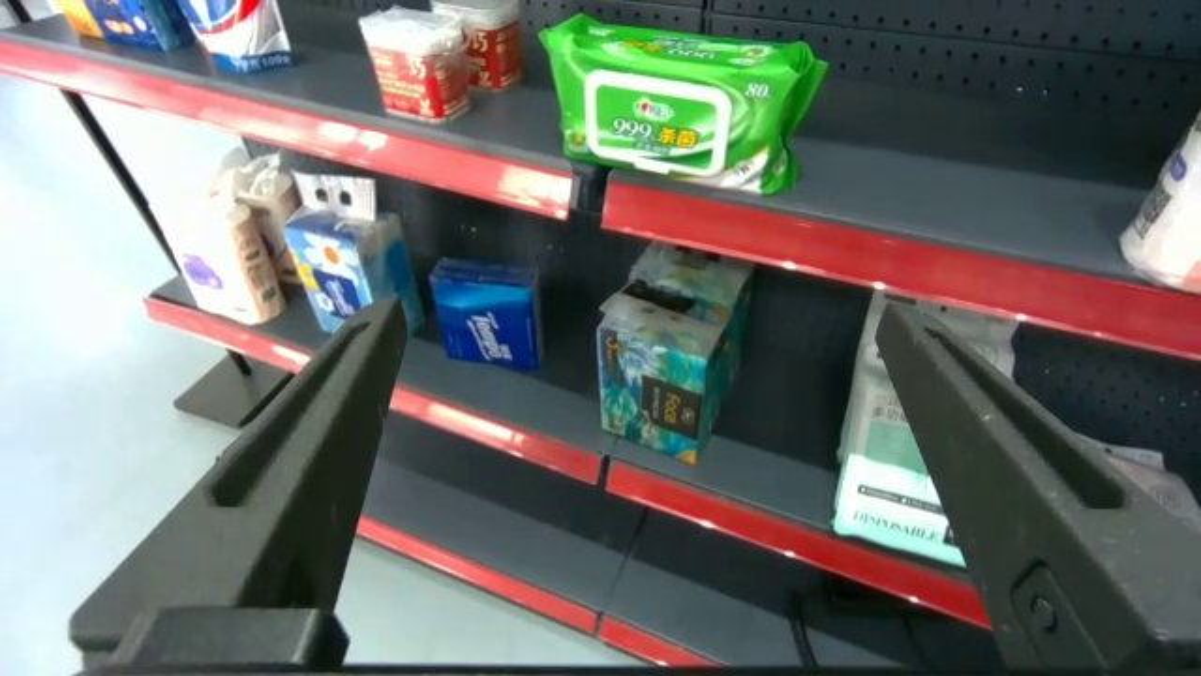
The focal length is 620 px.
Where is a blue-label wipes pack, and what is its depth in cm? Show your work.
Position in the image: (239, 47)
Edges: (197, 36), (286, 36)
Apparent span = 286 - 197 = 89 px
True span: about 9.8 cm
Distance from the camera = focal length * true span / apparent span = 620 * 9.8 / 89 = 68.3 cm
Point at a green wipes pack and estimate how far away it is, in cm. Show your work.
Position in the image: (685, 104)
Edges: (558, 89), (798, 120)
Apparent span = sqrt((798 - 558)^2 + (120 - 89)^2) = 242 px
True span: about 18.4 cm
Distance from the camera = focal length * true span / apparent span = 620 * 18.4 / 242 = 47.1 cm
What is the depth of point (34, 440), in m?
1.35
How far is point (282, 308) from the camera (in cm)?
96.0
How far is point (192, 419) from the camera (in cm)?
142.4
